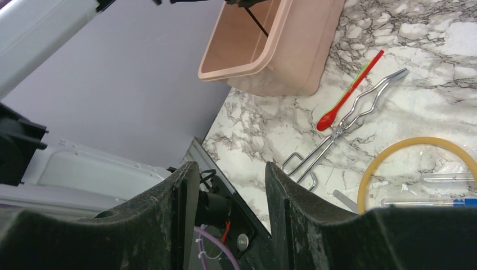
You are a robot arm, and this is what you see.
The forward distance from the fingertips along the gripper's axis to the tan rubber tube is 77 millimeters.
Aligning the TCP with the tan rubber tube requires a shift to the right.
